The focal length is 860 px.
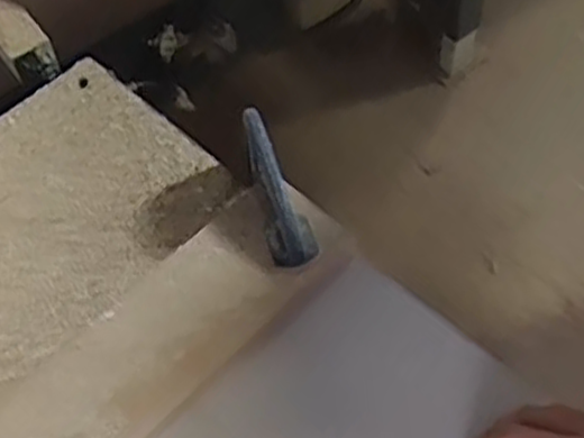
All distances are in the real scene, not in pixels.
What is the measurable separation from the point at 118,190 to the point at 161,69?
0.593 meters

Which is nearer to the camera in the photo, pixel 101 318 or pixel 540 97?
pixel 101 318

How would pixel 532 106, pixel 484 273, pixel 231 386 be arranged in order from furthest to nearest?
pixel 532 106
pixel 484 273
pixel 231 386

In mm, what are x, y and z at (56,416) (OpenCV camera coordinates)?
(-156, 131, 571)

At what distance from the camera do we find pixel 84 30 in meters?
1.169

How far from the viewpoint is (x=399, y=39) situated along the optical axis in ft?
6.266

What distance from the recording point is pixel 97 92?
30.78 inches

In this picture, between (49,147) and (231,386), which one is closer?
(231,386)

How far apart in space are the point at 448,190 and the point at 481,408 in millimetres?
1199

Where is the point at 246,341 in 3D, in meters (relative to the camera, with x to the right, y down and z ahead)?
(-0.032, 0.085, 0.600)

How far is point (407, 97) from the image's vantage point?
1871mm

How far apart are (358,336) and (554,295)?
1.051 metres

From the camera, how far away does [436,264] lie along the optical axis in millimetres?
1620

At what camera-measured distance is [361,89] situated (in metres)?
1.973

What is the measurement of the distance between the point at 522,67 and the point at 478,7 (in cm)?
16.5

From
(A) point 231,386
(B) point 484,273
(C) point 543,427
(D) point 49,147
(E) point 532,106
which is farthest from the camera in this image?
(E) point 532,106

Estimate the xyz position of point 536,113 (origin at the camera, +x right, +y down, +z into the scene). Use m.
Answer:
(0.517, -0.222, 1.821)

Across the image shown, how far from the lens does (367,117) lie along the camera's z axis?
1.820 m

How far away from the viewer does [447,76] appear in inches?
75.51

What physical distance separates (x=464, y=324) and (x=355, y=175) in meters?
0.362

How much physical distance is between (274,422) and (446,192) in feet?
4.042

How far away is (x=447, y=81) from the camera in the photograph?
192.2cm

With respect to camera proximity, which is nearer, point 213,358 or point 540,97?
point 213,358
